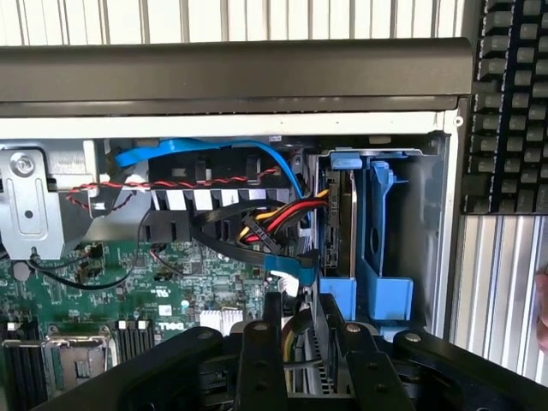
- depth offset the surface at [526, 56] relative to the surface at [382, 200]: 7.5cm
- the keyboard seen at [514, 103] camera range: 29.9cm
- more remote of the disk seen at [336, 227] and the surface at [509, 314]: the surface at [509, 314]
- depth reading for the surface at [516, 228]: 35.8cm
- the surface at [520, 51] z distance from camera: 29.3cm
